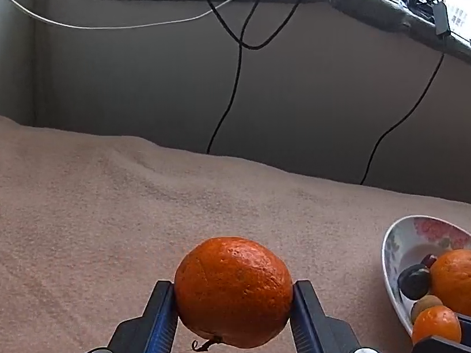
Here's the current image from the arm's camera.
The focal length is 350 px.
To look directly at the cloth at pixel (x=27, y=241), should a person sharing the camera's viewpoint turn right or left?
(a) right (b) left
b
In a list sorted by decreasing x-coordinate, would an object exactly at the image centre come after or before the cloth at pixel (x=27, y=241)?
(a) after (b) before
b
